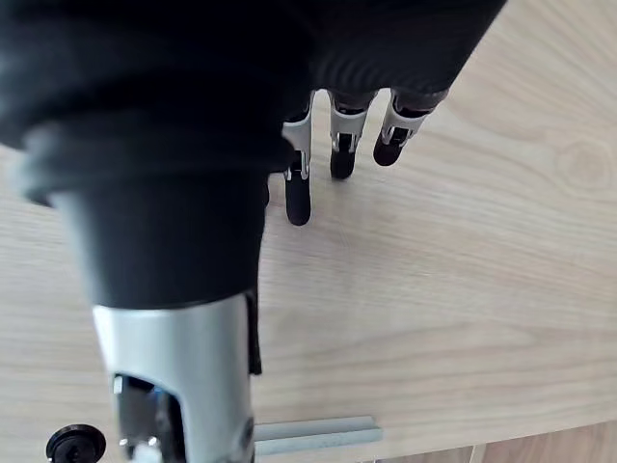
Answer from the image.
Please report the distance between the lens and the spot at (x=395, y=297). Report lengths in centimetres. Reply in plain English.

Roughly 21.5 centimetres.

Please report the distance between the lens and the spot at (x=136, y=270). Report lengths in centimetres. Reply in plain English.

Roughly 5.2 centimetres.

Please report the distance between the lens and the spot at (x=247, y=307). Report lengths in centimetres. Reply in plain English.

Roughly 6.4 centimetres.

